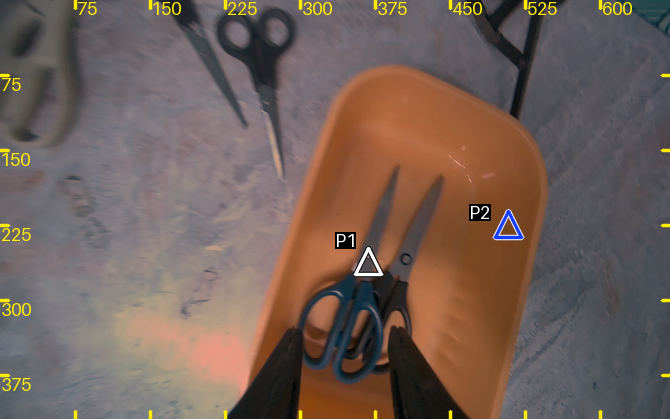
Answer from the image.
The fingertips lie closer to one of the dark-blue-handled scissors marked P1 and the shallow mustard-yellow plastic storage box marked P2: the dark-blue-handled scissors.
